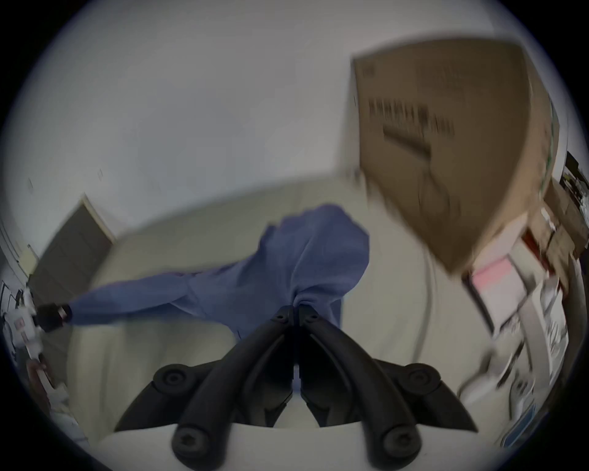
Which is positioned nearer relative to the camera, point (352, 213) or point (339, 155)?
point (352, 213)

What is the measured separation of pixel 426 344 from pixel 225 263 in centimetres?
45.1

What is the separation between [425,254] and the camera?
0.316 m

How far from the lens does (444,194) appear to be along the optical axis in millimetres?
271

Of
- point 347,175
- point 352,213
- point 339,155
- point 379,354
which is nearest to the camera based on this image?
point 379,354

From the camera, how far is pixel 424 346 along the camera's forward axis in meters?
0.193

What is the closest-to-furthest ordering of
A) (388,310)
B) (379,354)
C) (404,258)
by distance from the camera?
(379,354) < (388,310) < (404,258)

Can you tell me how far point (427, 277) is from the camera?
27.8cm

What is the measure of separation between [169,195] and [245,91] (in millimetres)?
575

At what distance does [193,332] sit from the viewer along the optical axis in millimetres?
272

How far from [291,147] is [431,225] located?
569 millimetres

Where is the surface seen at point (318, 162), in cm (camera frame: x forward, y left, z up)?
(70.6, -10.5, 31.8)

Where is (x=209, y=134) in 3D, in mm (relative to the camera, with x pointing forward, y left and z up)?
(550, 332, 392)

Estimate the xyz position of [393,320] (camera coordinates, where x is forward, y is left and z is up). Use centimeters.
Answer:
(23.9, -16.7, -14.3)

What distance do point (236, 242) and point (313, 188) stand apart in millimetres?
312

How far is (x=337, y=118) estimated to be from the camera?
1.906 feet

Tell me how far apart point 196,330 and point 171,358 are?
9.2 cm

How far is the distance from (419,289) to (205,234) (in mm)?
581

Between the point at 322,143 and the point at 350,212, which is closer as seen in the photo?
the point at 350,212

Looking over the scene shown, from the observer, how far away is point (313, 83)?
0.475 meters

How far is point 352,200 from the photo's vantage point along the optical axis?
1.629 feet

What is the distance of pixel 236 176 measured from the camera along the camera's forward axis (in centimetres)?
69.6

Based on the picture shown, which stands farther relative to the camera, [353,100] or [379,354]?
[353,100]
